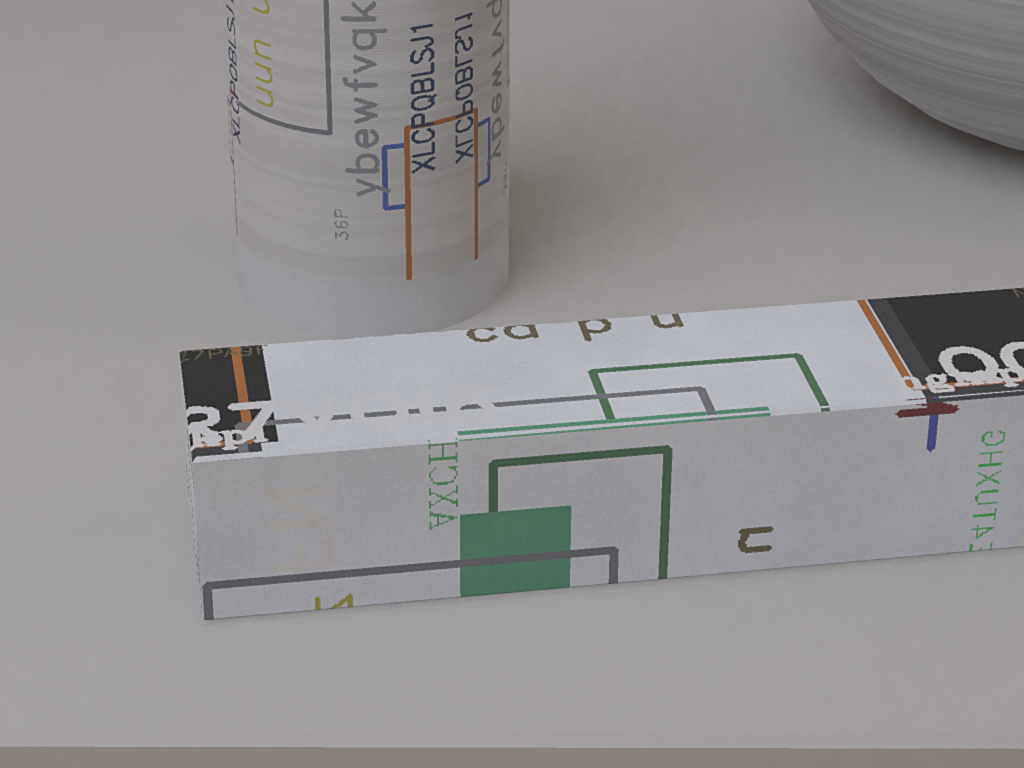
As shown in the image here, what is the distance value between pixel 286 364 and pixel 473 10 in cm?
10.5

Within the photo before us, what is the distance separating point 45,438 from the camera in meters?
0.583

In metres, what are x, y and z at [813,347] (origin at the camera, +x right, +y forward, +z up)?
(0.062, 0.543, 0.007)

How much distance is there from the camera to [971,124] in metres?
0.693

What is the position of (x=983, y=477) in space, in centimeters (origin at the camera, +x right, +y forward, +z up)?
(9.5, 53.6, -1.9)

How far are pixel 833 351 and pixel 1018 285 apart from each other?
0.123m

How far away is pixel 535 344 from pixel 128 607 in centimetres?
9.8

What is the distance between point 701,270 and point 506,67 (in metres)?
0.076

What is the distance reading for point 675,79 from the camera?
2.483ft

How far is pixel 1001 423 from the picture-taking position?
1.741 ft

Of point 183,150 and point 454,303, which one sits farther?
point 183,150

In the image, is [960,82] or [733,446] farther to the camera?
[960,82]

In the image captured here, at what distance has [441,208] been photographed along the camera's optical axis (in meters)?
0.612

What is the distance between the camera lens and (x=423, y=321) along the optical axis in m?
0.624

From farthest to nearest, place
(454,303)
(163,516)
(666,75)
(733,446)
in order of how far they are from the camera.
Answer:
(666,75) → (454,303) → (163,516) → (733,446)

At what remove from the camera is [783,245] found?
0.667 m

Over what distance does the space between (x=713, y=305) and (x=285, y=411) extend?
0.502 ft

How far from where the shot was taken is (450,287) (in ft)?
2.046

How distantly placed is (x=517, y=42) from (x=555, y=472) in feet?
0.940

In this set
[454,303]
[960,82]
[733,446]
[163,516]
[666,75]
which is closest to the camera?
[733,446]

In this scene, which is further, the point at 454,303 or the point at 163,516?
the point at 454,303

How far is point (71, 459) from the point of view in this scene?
22.66 inches

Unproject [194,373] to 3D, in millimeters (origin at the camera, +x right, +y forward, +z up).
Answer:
(-64, 532, 2)
